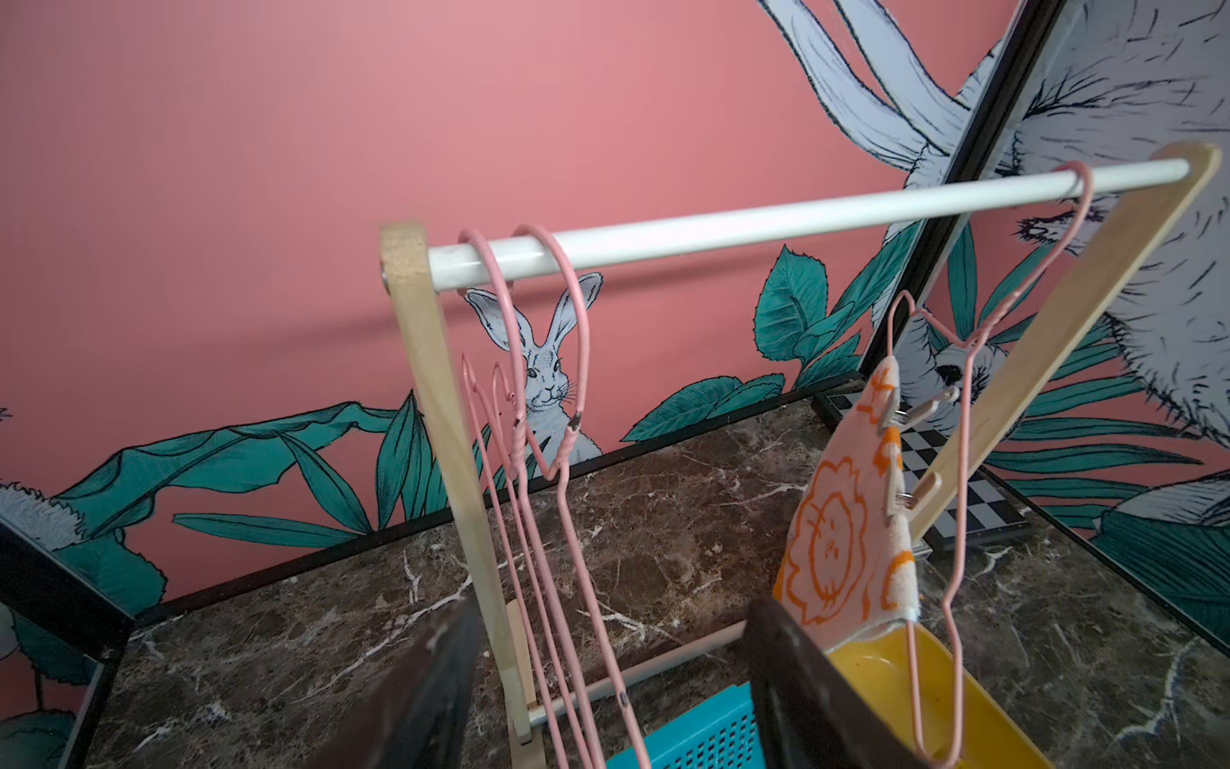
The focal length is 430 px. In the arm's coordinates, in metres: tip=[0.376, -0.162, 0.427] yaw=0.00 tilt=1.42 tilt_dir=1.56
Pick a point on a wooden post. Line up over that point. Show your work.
Wooden post: pixel (403, 238)
Where the gripper would land: below the image
Error right in the image ≈ -0.059 m
Error up in the image ≈ 0.073 m
Image right, in the arm's axes = (cos(yaw), sin(yaw)) = (cos(0.00), sin(0.00)) = (1.000, 0.000)
Image up, in the arm's axes = (-sin(yaw), cos(yaw)) = (0.000, 1.000)
Move = error right × image right + error up × image up = -0.059 × (1.000, 0.000) + 0.073 × (0.000, 1.000) = (-0.059, 0.073) m
New position = tip + move = (0.376, -0.162) + (-0.059, 0.073) = (0.317, -0.089) m
Length of the move = √((-0.059)² + 0.073²) = 0.094 m
Already lined up (within 0.02 m)? 0.094 ≥ 0.02, so no
